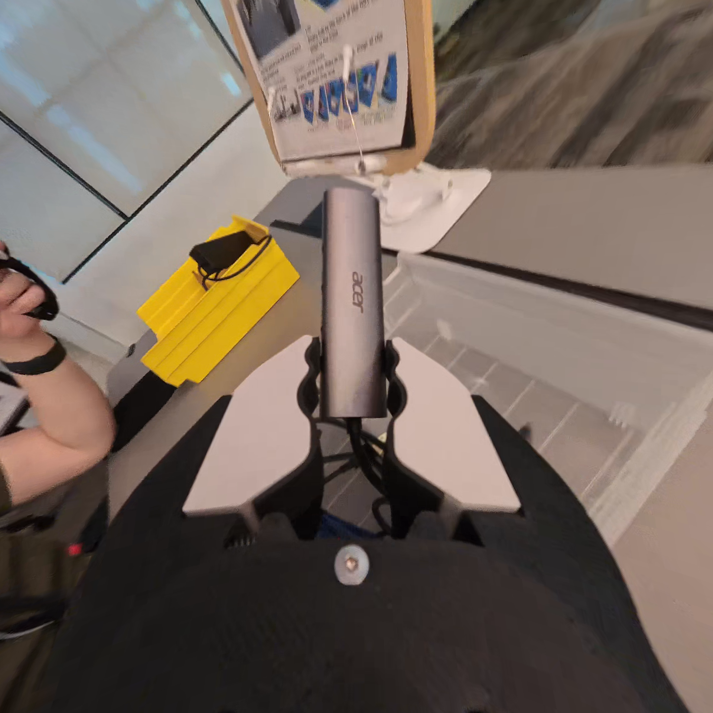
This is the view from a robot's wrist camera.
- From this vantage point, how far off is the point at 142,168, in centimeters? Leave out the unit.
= 234.5
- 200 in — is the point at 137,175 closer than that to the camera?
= Yes.
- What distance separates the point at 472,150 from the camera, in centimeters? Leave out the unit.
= 183.5
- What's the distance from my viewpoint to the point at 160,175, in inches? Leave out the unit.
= 95.1
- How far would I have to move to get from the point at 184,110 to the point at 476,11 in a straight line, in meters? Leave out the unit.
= 3.400
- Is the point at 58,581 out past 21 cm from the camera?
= Yes.
